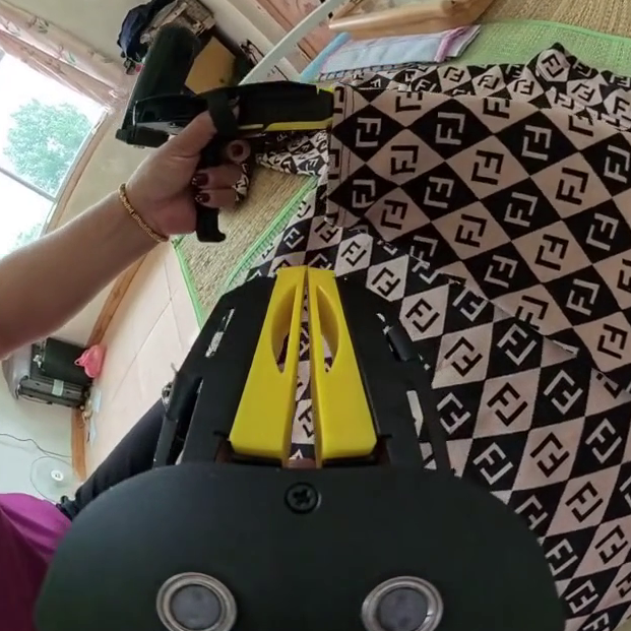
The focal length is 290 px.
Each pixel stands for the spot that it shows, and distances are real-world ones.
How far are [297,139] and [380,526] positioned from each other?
2.064 ft

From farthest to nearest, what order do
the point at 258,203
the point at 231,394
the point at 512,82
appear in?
the point at 258,203, the point at 512,82, the point at 231,394

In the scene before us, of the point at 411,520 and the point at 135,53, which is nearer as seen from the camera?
the point at 411,520

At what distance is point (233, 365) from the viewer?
7.9 centimetres

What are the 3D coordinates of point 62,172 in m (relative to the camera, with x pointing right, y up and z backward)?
(-2.685, 1.425, -2.069)

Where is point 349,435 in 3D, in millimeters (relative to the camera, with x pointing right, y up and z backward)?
(8, -29, -67)

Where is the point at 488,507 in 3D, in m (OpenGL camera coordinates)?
(0.036, -0.041, -0.047)

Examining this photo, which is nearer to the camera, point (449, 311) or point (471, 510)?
point (471, 510)

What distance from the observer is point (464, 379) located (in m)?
0.239

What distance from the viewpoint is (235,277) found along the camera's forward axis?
513 millimetres

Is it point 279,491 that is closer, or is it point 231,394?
point 279,491

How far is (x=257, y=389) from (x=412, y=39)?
0.683 m

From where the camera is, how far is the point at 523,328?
0.718ft

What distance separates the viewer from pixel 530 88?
0.238m

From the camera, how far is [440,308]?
270 millimetres

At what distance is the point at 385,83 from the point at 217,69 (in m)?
2.053

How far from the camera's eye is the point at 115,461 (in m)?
0.428

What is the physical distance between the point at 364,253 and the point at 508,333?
18.6 cm

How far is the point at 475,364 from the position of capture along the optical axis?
0.238m

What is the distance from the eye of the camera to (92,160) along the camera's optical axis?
2.084m

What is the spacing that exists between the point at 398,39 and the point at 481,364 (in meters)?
0.643

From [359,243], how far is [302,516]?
13.09 inches

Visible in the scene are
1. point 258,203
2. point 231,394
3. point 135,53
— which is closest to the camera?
point 231,394
